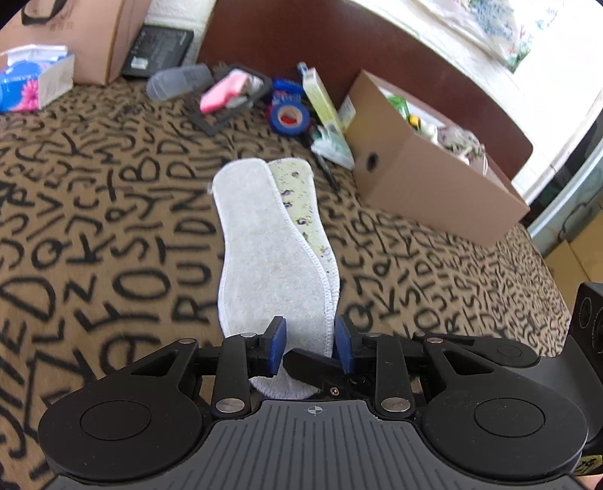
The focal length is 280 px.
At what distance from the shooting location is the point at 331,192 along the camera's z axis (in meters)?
0.34

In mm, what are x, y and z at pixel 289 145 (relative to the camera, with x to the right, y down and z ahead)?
(-32, -152, 367)

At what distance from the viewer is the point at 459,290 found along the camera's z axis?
0.33 meters

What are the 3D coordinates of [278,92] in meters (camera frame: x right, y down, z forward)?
(-0.058, -0.277, 0.418)

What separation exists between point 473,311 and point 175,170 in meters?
0.38

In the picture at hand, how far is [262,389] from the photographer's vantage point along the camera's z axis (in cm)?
14.2

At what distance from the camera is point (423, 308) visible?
0.27 m

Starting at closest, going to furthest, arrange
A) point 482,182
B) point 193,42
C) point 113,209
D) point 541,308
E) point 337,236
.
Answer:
point 113,209 → point 337,236 → point 482,182 → point 193,42 → point 541,308

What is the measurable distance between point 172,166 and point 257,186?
4.53 inches

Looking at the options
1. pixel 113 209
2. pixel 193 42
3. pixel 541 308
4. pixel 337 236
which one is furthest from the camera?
pixel 541 308

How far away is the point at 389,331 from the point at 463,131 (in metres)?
0.42

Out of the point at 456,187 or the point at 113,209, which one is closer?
the point at 113,209

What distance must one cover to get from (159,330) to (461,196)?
0.39 metres

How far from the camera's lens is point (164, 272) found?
0.581 feet

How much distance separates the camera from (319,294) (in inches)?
6.02

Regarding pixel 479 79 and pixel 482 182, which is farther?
pixel 479 79

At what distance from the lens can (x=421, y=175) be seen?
0.32 metres

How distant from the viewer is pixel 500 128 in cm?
54.6

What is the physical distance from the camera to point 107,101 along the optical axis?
0.875ft

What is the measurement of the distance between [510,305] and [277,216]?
41.4cm

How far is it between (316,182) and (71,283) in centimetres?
27.8

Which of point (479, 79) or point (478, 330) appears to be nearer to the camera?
point (478, 330)

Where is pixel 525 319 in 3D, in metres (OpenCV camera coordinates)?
(0.367, 0.108, 0.376)
